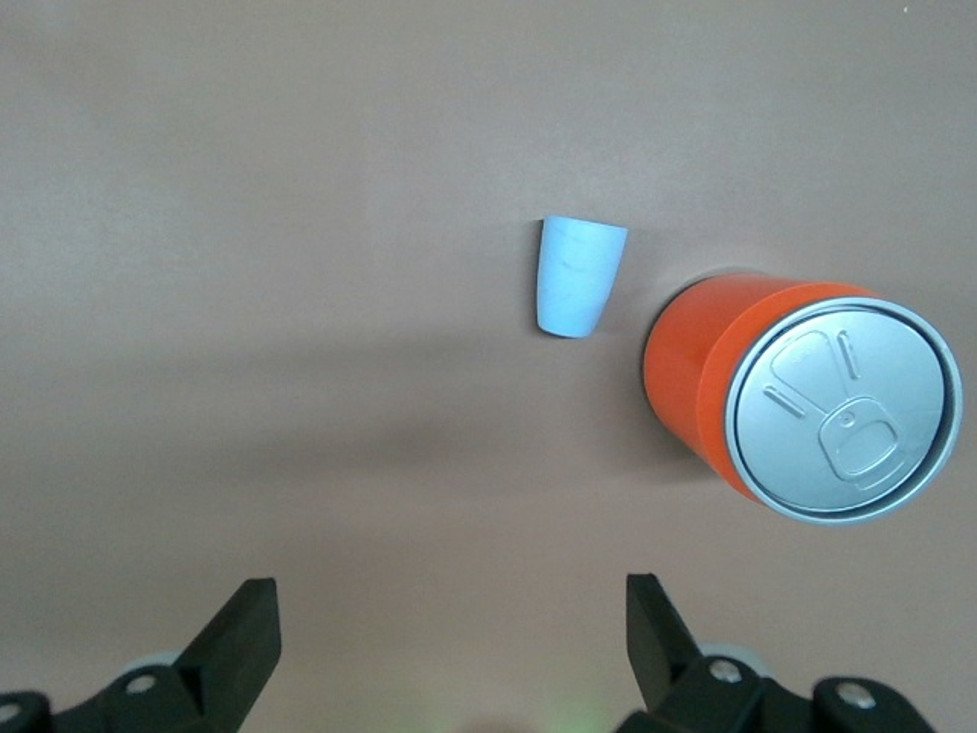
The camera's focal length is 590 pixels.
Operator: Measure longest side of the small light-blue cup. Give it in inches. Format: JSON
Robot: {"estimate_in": 4.4}
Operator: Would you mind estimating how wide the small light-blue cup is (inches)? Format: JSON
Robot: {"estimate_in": 2.8}
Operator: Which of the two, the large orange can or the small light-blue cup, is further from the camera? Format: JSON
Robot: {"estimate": "small light-blue cup"}
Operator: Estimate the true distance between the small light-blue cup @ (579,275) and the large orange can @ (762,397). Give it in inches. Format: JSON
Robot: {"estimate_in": 7.7}
